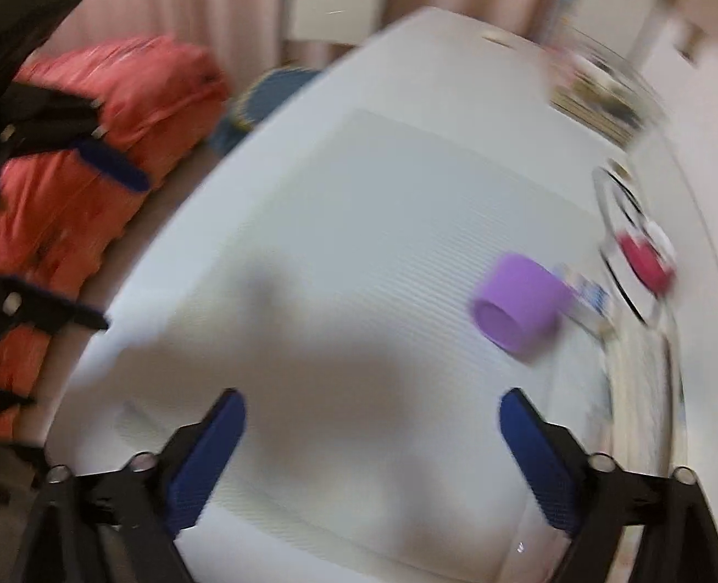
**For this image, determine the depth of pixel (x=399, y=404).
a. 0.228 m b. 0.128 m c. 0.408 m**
a

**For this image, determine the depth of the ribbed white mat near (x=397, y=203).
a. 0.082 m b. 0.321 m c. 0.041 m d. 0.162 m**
b

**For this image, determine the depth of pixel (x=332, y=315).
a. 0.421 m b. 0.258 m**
b

